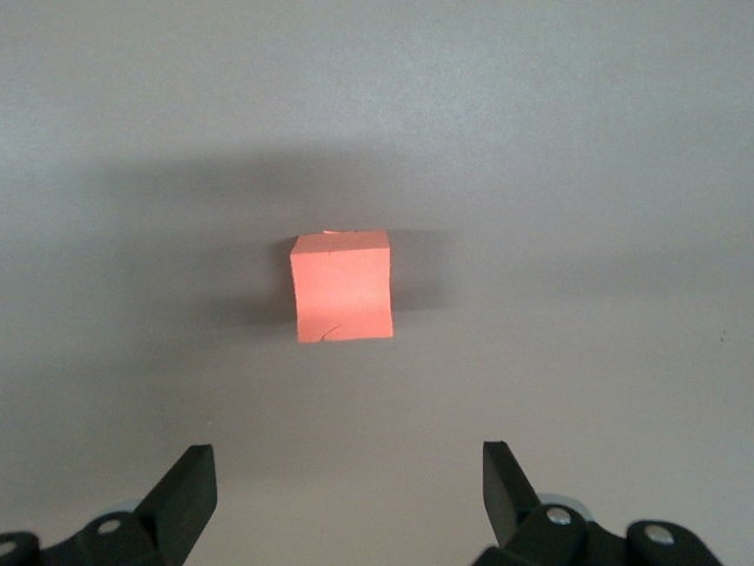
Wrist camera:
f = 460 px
the orange block forward distance from tips along the tool axis: 5 inches
left-right and up-down from the gripper's centerline to the orange block: left: 0 inches, then up: 2 inches
